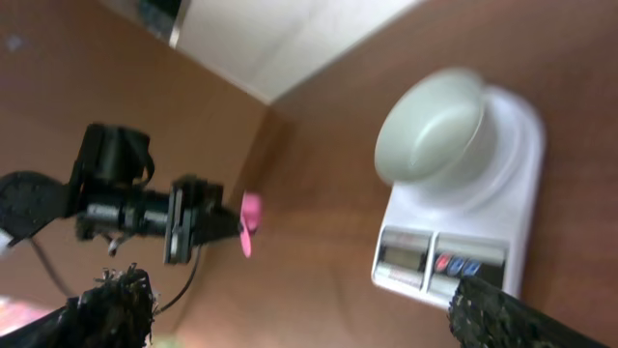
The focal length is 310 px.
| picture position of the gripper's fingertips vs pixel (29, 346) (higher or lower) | higher |
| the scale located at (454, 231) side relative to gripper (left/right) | right |
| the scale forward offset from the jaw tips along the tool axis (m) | 0.172 |
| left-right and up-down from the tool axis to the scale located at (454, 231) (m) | right: 0.137, then down: 0.099 |
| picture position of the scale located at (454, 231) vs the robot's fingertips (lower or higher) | higher |
